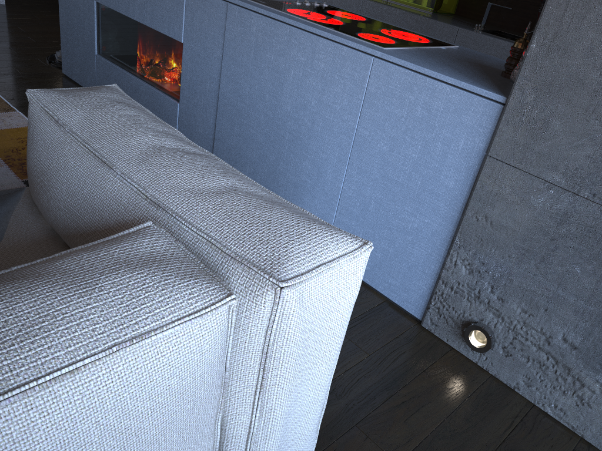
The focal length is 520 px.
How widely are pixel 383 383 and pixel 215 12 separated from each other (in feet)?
5.50

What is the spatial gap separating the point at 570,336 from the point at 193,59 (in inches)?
76.3

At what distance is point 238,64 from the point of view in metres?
2.23

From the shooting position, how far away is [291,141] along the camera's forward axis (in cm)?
211

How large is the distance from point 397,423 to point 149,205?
3.07ft

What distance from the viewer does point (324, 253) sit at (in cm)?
95

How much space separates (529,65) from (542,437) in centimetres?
106

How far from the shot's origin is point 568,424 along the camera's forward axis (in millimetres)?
1565

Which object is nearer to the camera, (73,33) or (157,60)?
(157,60)

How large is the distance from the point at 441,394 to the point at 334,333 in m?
0.74

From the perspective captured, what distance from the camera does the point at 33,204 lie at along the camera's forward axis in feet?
4.69

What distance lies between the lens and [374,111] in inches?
70.5

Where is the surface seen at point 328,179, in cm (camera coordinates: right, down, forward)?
(11, -19, 203)

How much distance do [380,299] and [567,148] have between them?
0.86 m

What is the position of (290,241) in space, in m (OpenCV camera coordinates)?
(-0.02, 0.02, 0.94)

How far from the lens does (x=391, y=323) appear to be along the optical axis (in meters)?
1.86

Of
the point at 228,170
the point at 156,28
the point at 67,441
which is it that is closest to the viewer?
the point at 67,441

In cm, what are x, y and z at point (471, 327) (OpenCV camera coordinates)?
(55, 32, 169)

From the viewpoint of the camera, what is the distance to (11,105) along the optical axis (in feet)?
9.50

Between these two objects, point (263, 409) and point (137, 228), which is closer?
point (137, 228)

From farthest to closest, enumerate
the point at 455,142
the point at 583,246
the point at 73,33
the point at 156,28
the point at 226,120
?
the point at 73,33
the point at 156,28
the point at 226,120
the point at 455,142
the point at 583,246

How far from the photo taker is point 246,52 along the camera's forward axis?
2173mm
